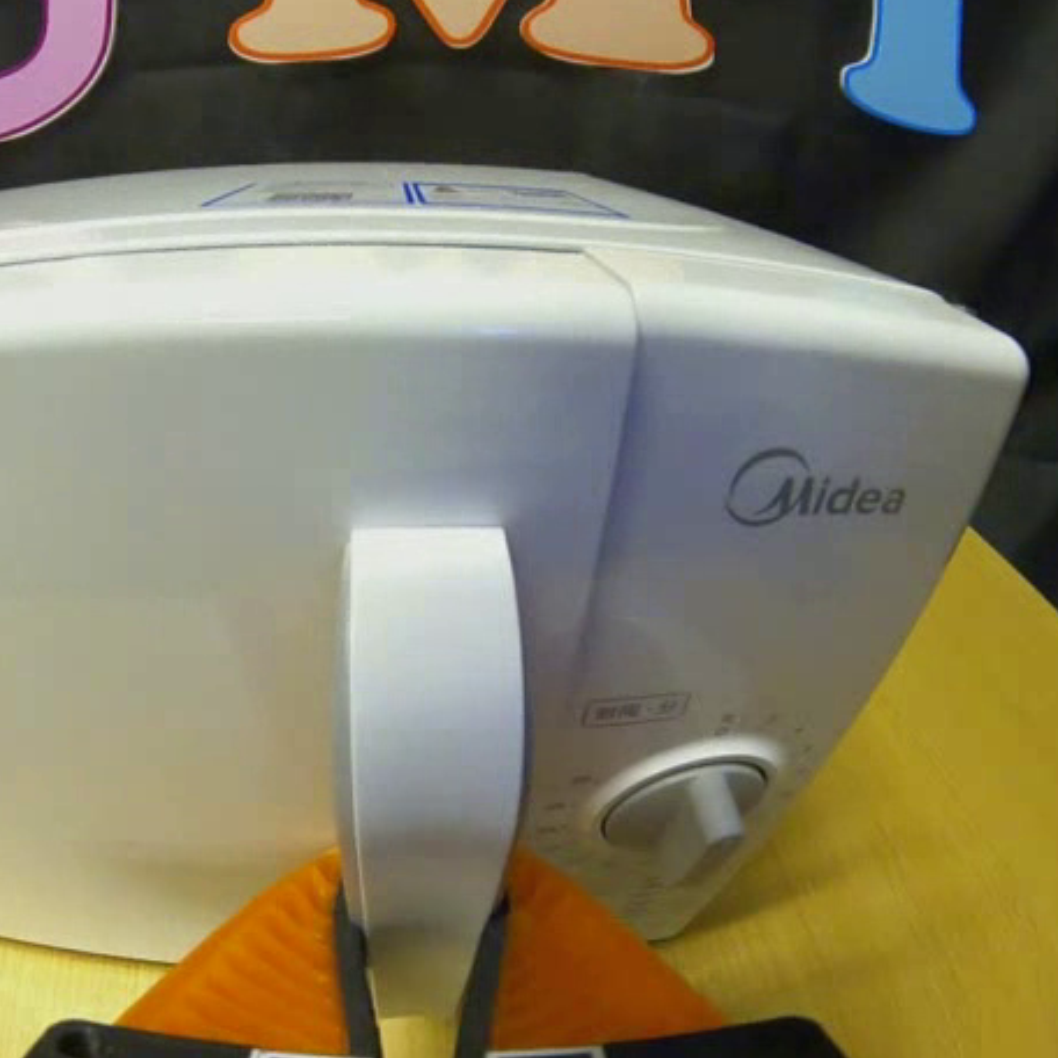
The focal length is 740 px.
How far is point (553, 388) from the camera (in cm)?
7.6
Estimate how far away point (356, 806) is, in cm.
8.0
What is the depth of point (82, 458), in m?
0.080
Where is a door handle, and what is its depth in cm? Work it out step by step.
Pixel: (430, 711)
Edges: (337, 772), (525, 772)
Size in pixels = 525 - 337 = 188 px
Physical size ~ 2.1 cm
Depth = focal length * physical size / size in pixels = 740 * 2.1 / 188 = 8.3 cm
